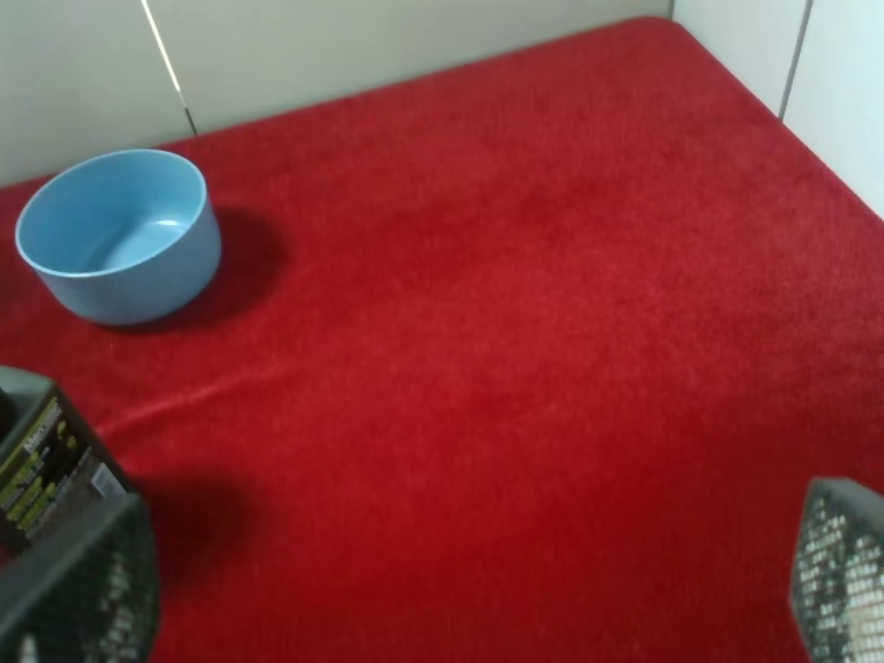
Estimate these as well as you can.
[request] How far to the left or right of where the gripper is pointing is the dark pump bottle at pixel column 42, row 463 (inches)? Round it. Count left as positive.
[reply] 7
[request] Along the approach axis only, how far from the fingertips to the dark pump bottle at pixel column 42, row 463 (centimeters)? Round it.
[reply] 21
